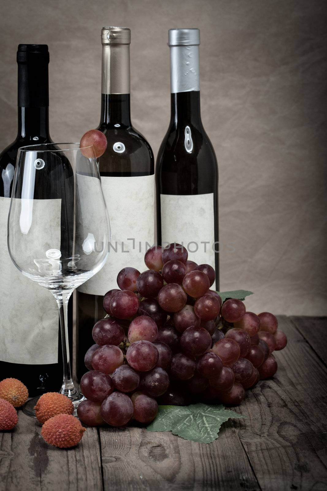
Hey, which is nearer the camera, the empty wine glass or the surface at (x=156, y=100)? The empty wine glass.
Hey, which is nearer the camera, the lychee fruit at (x=62, y=431) or the wine bottle at (x=117, y=186)? The lychee fruit.
Hey, which is nearer the camera, the surface at (x=65, y=172) or the surface at (x=4, y=92)? The surface at (x=65, y=172).
What depth does the camera see the bunch of red grapes at? 0.760m.
